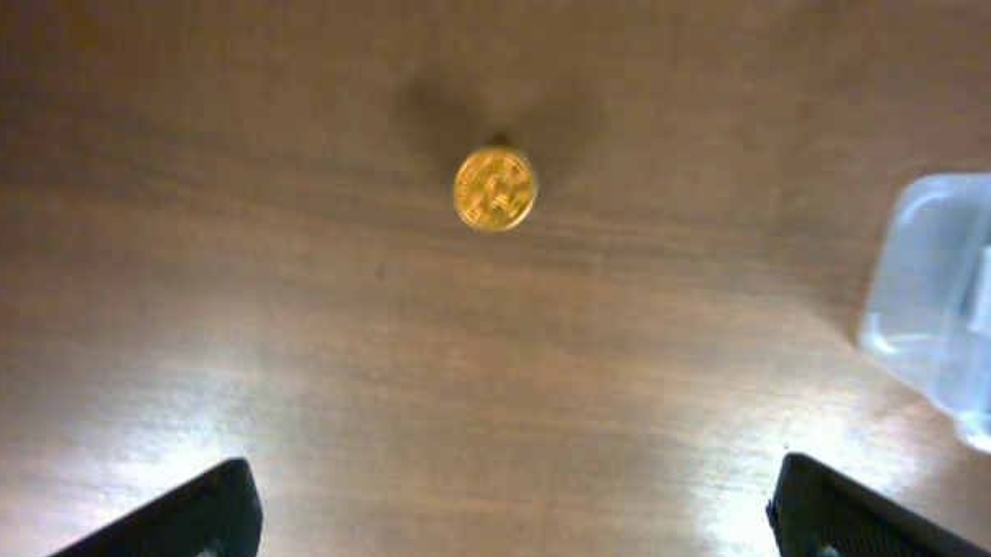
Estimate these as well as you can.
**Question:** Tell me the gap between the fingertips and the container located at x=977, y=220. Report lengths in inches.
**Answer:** 13.8

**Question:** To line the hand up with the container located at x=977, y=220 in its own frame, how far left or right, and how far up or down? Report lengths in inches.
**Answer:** right 10.5; down 0.9

